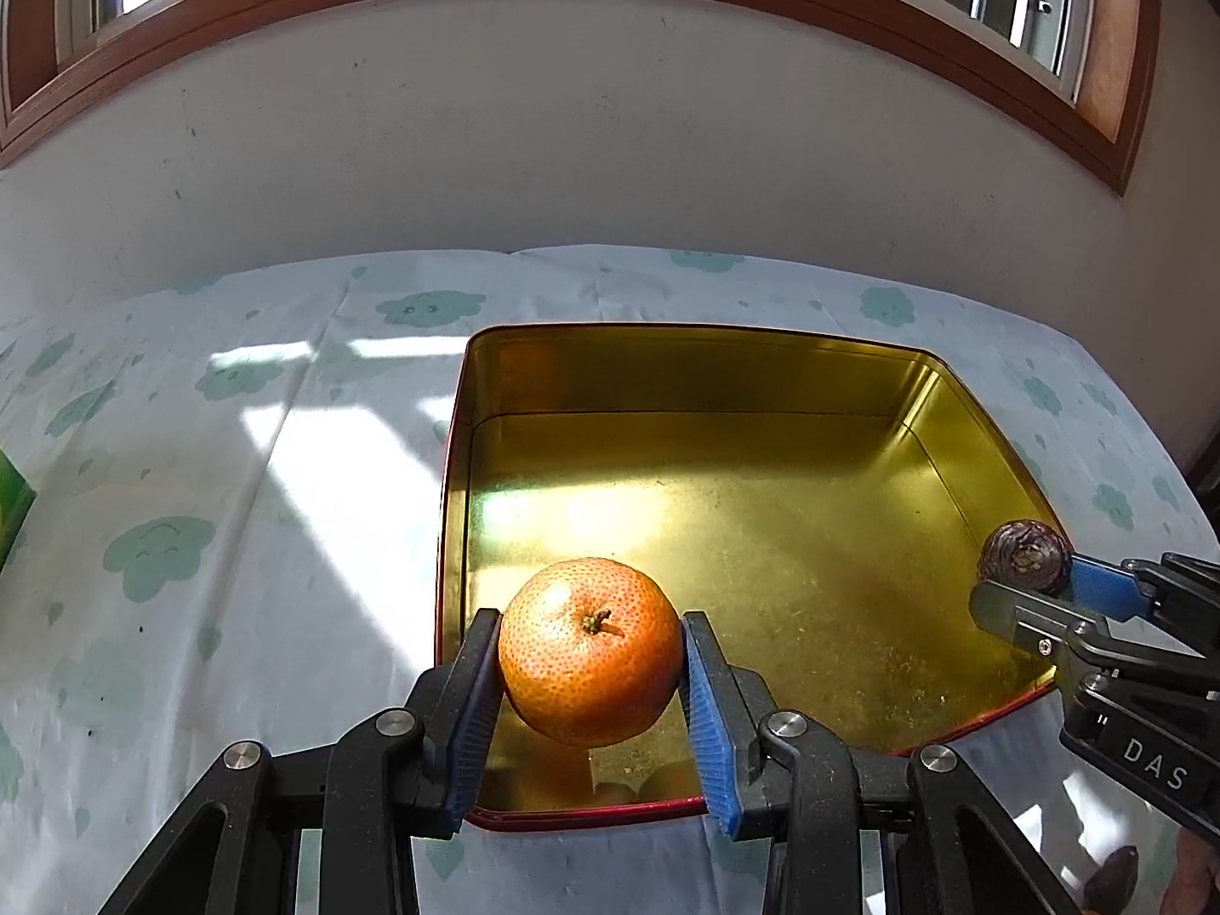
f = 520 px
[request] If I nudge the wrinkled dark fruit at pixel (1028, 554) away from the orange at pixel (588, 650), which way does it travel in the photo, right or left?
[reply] right
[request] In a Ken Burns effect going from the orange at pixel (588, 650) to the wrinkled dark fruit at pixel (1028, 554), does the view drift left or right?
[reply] right
